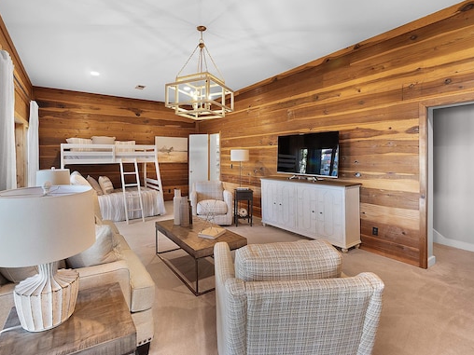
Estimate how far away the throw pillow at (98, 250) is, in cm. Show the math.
Edges: (67, 259), (119, 259)
Actual span: about 34.9 cm
Apparent span = 119 - 67 = 52 px
Focal length: about 250 px
Depth = focal length * actual span / apparent span = 250 * 34.9 / 52 = 167.8 cm
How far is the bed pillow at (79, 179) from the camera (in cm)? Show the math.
Edges: (69, 181), (88, 181)
Actual span: about 28.4 cm
Apparent span = 88 - 69 = 19 px
Depth = focal length * actual span / apparent span = 250 * 28.4 / 19 = 373.7 cm
